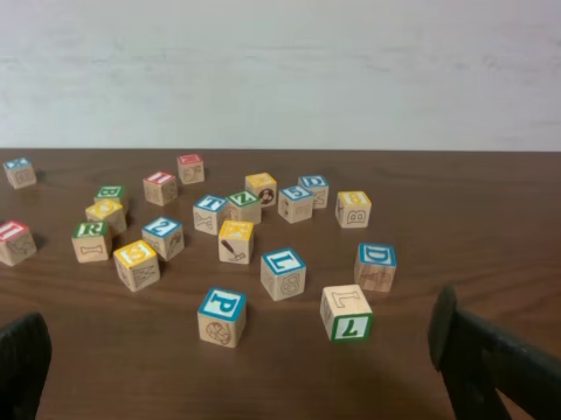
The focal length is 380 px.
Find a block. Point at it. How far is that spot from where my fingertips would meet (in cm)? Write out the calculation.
Where the fingertips would meet: at (236, 347), depth ≈ 9.5 cm
Block: at (221, 315), depth ≈ 28.1 cm
Forward = object depth - fingertip depth = 28.1 - 9.5 = 18.6 cm
Right of the fingertips ≈ -1.1 cm
Down from the fingertips ≈ 4.5 cm
Distance = √(forward² + right² + down²) = √(18.6² + (-1.1)² + 4.5²) = 19.2 cm
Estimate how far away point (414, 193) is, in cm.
49.7
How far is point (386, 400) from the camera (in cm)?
25.5
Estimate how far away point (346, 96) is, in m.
0.579
